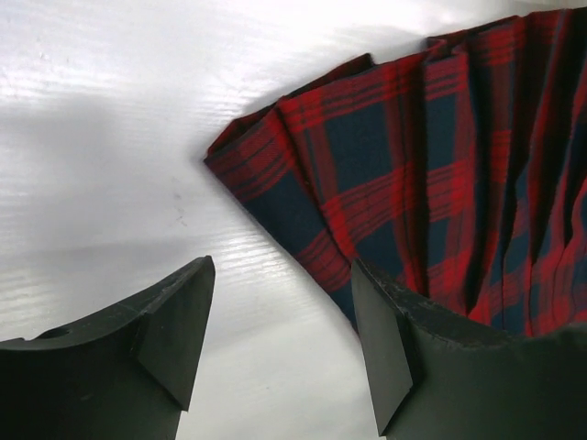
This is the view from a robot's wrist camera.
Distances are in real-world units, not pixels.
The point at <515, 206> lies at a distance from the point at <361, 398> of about twenty-one centimetres.
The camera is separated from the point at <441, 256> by twenty-six centimetres.
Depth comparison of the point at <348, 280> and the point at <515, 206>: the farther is the point at <515, 206>.
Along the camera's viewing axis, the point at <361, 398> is twenty-nine centimetres out.
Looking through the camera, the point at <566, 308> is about forty-five centimetres away.
